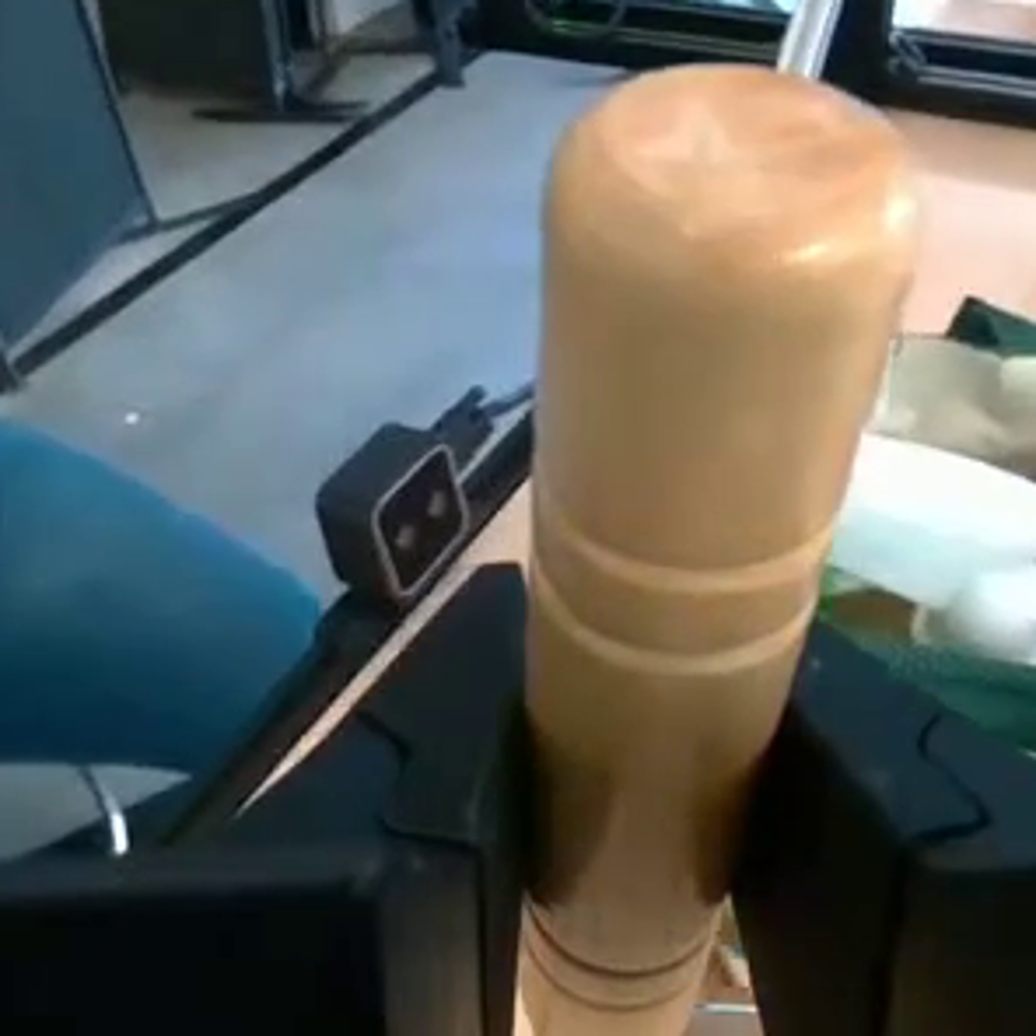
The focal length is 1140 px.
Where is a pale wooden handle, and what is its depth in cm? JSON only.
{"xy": [726, 239], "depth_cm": 5.4}
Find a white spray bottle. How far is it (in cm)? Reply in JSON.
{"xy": [950, 540], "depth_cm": 21.2}
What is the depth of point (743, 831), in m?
0.083
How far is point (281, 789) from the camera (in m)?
0.065
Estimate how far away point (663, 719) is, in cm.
7.2
